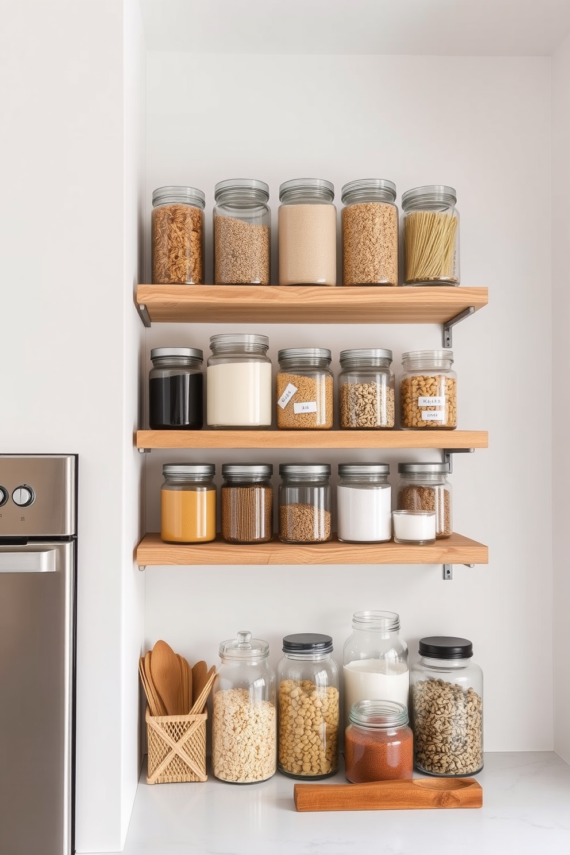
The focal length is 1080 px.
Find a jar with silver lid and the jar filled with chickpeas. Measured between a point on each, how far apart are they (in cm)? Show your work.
Jar with silver lid: at (304, 388), depth ≈ 179.5 cm
Jar filled with chickpeas: at (308, 706), depth ≈ 180.0 cm
Gap across the image ≈ 52.9 cm
Depth gap = 180.0 - 179.5 = 0.5 cm
Total distance = √(gap across the image² + depth gap²) = √(52.9² + 0.5²) = 52.9 cm
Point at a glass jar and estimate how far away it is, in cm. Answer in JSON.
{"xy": [245, 713], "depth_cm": 177.9}
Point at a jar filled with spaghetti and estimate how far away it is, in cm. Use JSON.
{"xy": [431, 235], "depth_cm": 181.3}
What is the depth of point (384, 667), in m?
1.854
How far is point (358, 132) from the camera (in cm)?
198.0
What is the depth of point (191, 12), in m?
1.846
